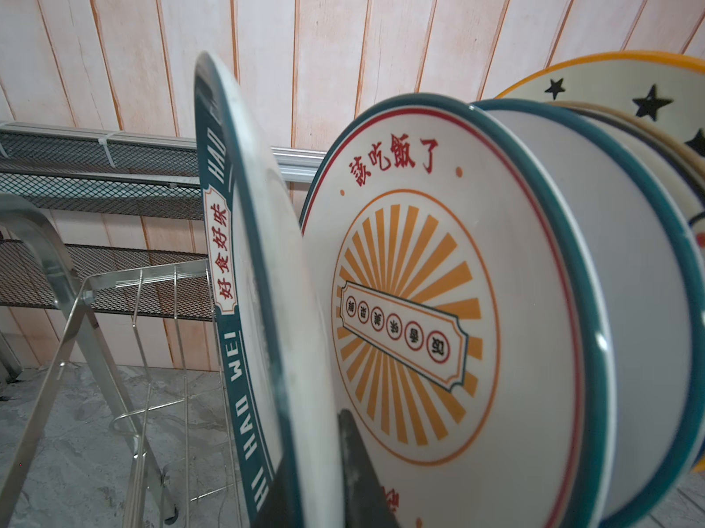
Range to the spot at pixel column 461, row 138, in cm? 10.7
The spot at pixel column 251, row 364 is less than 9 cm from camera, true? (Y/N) N
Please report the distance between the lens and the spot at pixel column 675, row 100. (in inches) 5.9
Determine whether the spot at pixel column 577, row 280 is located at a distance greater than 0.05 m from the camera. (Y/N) Y
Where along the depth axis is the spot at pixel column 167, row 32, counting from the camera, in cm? 29.8
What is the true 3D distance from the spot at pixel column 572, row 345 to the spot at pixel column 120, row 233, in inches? 20.2
